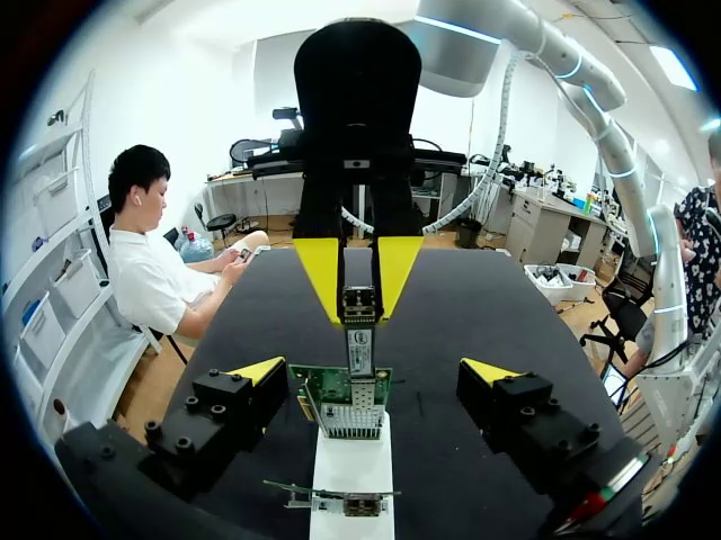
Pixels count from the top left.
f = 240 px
Is it the optical module @ x=359, y=308 or the surface at x=353, y=284 that's farther from the camera?
(A) the optical module @ x=359, y=308
(B) the surface at x=353, y=284
(B)
How far is the surface at x=216, y=379 from me, looking through this camera?
(A) 6.6 cm
(B) 2.0 cm
(C) 3.6 cm
(A)
Depth to the surface at x=530, y=196, please.
(A) 72.7 cm
(B) 152.1 cm
(B)
I want to know how far the surface at x=199, y=241 is from the camera.
(A) 93.8 cm
(B) 146.4 cm
(C) 60.1 cm
(D) 38.5 cm
(B)
Depth of the surface at x=480, y=448 from the viewer?
(A) 41.8 cm
(B) 19.8 cm
(B)
What distance separates the surface at x=453, y=138 from the camera?
(A) 79.1 cm
(B) 436.7 cm
(C) 139.8 cm
(D) 247.1 cm
(D)
Find the distance between the surface at x=475, y=242 and the camera.
(A) 228.9 cm
(B) 885.2 cm
(C) 450.2 cm
(D) 1740.8 cm
(A)
